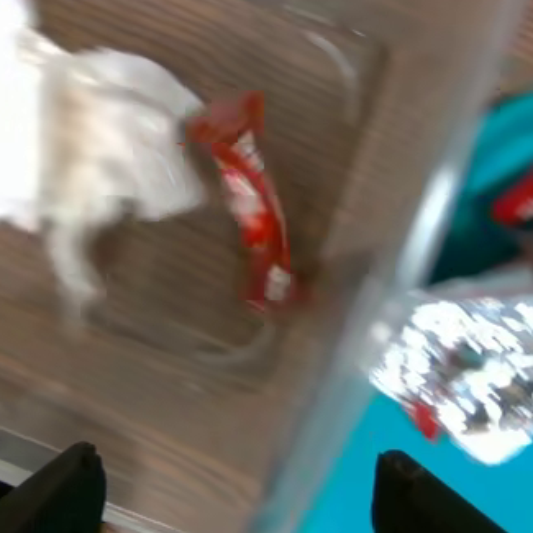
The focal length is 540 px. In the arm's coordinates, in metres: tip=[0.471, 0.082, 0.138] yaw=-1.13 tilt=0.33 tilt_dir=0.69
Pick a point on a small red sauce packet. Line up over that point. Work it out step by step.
Small red sauce packet: pixel (225, 127)
Going straight down, the gripper lands at: (266, 315)
Error right in the picture ≈ -0.017 m
Error up in the picture ≈ 0.080 m
Picture right, in the arm's axes = (cos(yaw), sin(yaw)) = (cos(-1.13), sin(-1.13)) = (0.427, -0.904)
Picture up, in the arm's axes = (-sin(yaw), cos(yaw)) = (0.904, 0.427)
Move = error right * picture right + error up * picture up = -0.017 * (0.427, -0.904) + 0.080 * (0.904, 0.427) = (0.065, 0.050) m
Goal = tip + move = (0.471, 0.082) + (0.065, 0.050) = (0.536, 0.132) m
Length of the move = sqrt(0.065^2 + 0.050^2) = 0.082 m
Lined up before moving (within 0.02 m)? 0.082 >= 0.02, so no
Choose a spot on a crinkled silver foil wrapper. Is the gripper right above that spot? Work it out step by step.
Crinkled silver foil wrapper: pixel (502, 346)
Going straight down, the gripper lands at: (266, 315)
Error right in the picture ≈ 0.087 m
Error up in the picture ≈ -0.001 m
Picture right, in the arm's axes = (cos(yaw), sin(yaw)) = (cos(-1.13), sin(-1.13)) = (0.427, -0.904)
Picture up, in the arm's axes = (-sin(yaw), cos(yaw)) = (0.904, 0.427)
Move = error right * picture right + error up * picture up = 0.087 * (0.427, -0.904) + (-0.001) * (0.904, 0.427) = (0.036, -0.079) m
Goal = tip + move = (0.471, 0.082) + (0.036, -0.079) = (0.507, 0.003) m
Length of the move = sqrt(0.036^2 + (-0.079)^2) = 0.087 m
Lined up (within 0.02 m)? 0.087 >= 0.02, so no
